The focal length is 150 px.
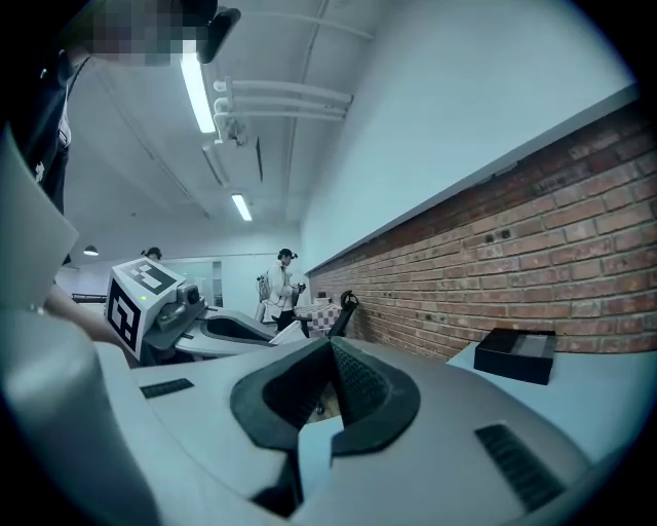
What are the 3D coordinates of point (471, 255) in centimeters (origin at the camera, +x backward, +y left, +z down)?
(-53.9, -62.0, -2.2)

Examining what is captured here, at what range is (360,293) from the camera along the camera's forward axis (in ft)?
5.135

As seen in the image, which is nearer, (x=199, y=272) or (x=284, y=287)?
(x=284, y=287)

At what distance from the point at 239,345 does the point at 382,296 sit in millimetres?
1222

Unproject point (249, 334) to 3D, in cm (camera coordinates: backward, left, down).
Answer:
(-15.6, 9.4, 8.6)

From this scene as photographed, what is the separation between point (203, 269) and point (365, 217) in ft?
16.398

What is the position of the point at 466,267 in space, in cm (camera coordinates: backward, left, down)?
(-56.4, -61.3, 3.4)

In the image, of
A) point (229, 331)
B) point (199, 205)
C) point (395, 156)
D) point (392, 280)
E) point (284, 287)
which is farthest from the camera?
point (199, 205)

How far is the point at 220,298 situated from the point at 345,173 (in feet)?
15.481

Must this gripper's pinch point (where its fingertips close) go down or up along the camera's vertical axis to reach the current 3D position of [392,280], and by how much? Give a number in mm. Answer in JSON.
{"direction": "down", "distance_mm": 100}

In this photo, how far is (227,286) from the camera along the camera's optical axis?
13.068 feet

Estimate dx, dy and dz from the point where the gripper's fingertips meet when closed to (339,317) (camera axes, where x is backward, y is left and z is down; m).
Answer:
(-1.440, -0.091, 0.551)

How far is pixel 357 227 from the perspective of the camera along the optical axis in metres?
1.278

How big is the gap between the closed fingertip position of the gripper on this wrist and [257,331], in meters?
0.093

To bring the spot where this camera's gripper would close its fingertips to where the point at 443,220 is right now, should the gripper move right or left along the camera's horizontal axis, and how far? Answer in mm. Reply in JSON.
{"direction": "right", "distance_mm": 577}

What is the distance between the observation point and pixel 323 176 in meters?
2.120

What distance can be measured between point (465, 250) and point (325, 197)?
1.861 metres

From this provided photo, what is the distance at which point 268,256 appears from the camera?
4.511m

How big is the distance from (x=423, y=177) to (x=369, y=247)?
2.705 feet

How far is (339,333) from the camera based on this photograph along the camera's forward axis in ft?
3.881

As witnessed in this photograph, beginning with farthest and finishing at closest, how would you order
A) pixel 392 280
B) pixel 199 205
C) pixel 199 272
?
pixel 199 272, pixel 199 205, pixel 392 280

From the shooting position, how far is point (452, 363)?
41.8cm

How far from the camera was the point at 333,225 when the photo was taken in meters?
1.880

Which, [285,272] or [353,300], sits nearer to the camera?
[353,300]

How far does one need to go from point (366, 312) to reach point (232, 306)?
414.4 centimetres

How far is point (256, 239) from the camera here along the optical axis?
14.646 feet
